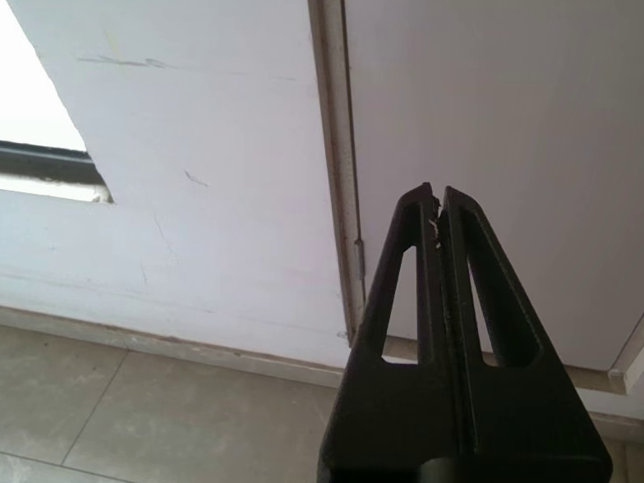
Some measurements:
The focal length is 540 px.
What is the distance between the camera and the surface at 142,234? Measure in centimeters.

around 101.6 centimeters

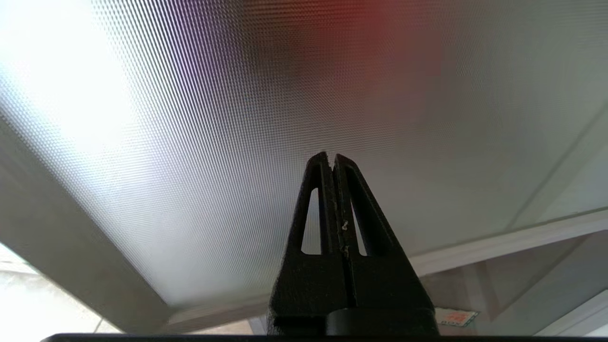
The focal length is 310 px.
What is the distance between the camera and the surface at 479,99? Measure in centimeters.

around 23.1 centimeters

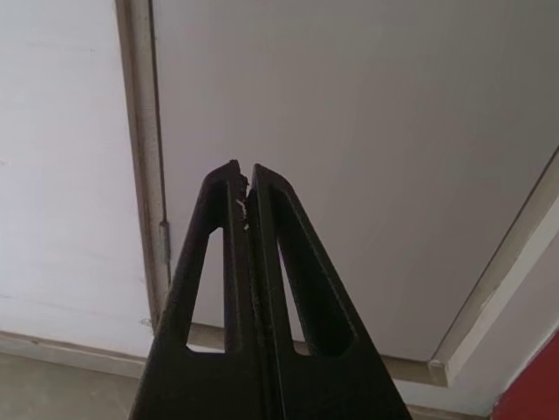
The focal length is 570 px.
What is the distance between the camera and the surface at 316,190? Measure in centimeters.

around 82.9 centimeters

